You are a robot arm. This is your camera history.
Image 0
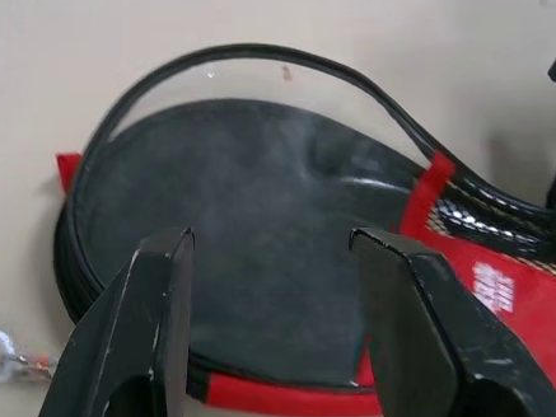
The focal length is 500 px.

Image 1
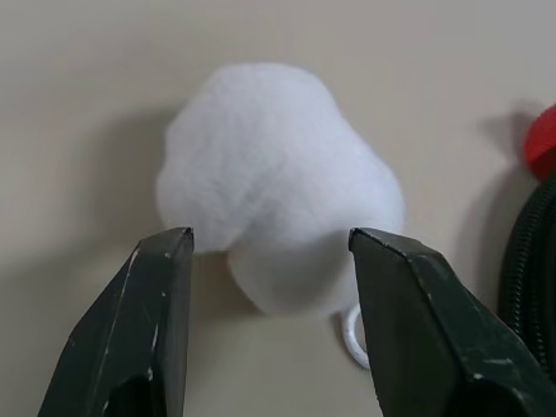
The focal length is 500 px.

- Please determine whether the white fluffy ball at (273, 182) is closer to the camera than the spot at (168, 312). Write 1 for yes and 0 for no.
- 0
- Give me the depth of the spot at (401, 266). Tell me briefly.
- Around 3 in.
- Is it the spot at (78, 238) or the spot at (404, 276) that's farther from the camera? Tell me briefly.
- It would be the spot at (78, 238).
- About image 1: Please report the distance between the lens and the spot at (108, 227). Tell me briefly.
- Depth: 5 in.
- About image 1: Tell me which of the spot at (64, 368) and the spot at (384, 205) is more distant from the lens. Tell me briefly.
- The spot at (384, 205) is the farther one.
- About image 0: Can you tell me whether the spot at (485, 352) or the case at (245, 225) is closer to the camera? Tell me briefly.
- Going with the spot at (485, 352).
